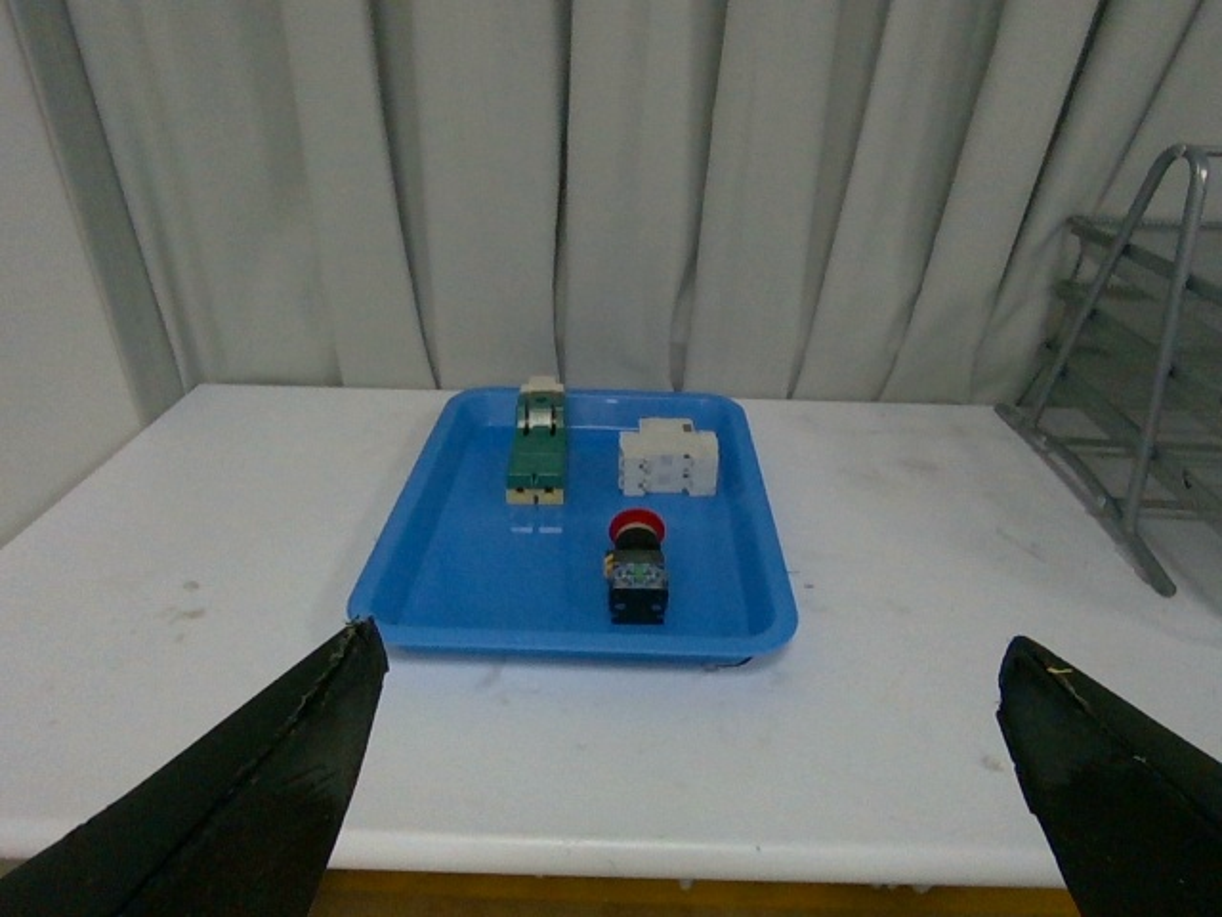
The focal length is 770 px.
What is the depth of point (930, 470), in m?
0.650
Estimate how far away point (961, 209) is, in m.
0.637
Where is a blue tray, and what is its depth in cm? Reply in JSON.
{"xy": [468, 572], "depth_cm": 51.9}
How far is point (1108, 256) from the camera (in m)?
0.583
